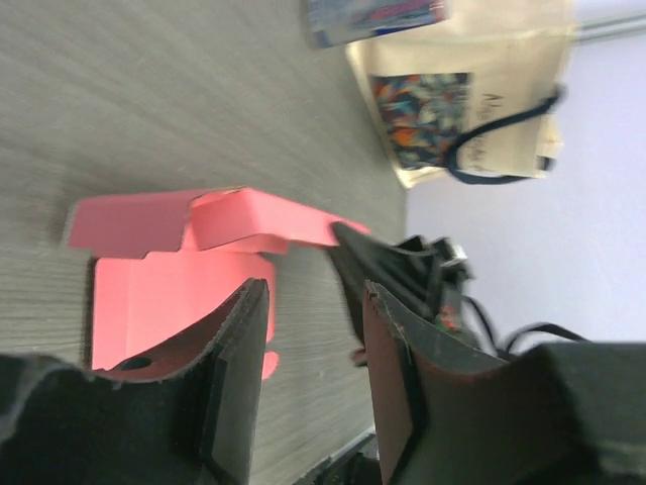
### What is the depth value of pixel (x=215, y=178)? (in cm) Leave out the unit.
28.1

### does the camera sit more than 51 cm from pixel (x=141, y=117)
True or false?
False

### What is the depth value of pixel (x=80, y=254)? (in cm) Leave out the unit.
19.2

### Which is nearer to the camera, would you say: pixel (x=95, y=180) or pixel (x=464, y=134)?
pixel (x=95, y=180)

### Pixel (x=483, y=15) — depth? (in cm) Leave out the unit.
45.5

